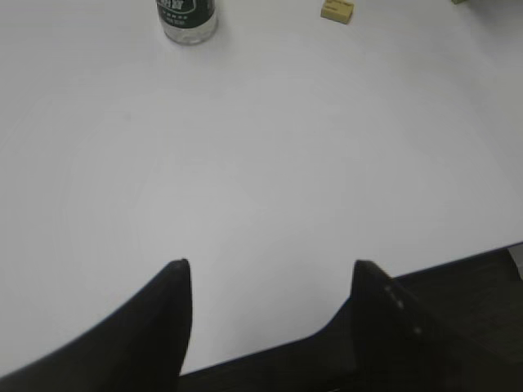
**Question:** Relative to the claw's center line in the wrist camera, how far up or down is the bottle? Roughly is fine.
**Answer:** up 8cm

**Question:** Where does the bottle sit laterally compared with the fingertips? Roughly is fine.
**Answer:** left 8cm

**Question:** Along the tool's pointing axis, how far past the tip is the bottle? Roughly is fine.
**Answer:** ~33cm

